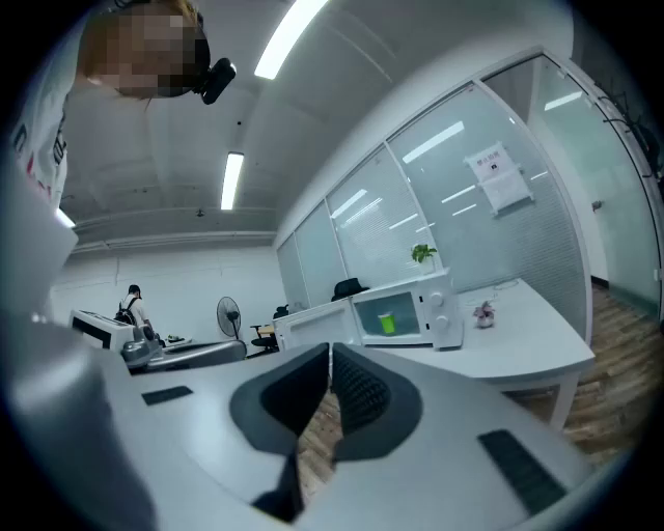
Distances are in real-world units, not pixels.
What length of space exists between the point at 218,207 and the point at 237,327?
99.13 inches

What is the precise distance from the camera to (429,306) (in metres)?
0.461

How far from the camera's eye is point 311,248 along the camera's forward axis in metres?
2.498

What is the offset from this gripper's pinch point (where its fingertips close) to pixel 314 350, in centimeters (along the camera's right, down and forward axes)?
(-0.7, 0.5, -0.8)

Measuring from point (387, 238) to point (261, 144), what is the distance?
258.0 cm

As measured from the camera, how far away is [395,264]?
145.6 centimetres

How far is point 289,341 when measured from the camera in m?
0.513

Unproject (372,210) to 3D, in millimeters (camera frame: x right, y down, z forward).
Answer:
(405, -596, 1586)

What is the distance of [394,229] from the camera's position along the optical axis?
4.683ft

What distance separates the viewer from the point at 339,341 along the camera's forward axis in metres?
0.642

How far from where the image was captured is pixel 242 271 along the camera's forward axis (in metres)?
3.224

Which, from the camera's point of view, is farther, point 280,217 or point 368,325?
point 280,217

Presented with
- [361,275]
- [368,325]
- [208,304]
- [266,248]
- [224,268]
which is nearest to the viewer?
[368,325]

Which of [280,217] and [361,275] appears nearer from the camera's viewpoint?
[361,275]

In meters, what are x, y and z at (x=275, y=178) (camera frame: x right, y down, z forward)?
(-1.259, -1.838, 2.928)

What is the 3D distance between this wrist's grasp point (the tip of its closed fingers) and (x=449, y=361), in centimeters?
48.9

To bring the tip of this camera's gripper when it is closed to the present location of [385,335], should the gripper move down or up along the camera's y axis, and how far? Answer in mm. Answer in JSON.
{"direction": "down", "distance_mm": 260}

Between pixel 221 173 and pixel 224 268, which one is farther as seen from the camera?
pixel 224 268

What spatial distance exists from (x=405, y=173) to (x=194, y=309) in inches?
164.52

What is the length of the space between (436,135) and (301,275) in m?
2.738

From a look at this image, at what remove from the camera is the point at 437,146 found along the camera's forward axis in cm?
100.0

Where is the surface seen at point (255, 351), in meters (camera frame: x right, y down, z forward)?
(-1.708, 1.841, 2.904)

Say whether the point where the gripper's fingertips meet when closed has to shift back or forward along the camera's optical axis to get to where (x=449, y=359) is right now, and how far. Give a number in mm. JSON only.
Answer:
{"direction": "forward", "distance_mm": 261}

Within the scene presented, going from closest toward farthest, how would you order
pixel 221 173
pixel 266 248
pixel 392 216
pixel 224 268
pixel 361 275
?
pixel 392 216
pixel 361 275
pixel 221 173
pixel 224 268
pixel 266 248

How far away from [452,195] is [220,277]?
404.1cm

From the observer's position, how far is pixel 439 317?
0.428 m

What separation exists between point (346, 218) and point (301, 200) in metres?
1.143
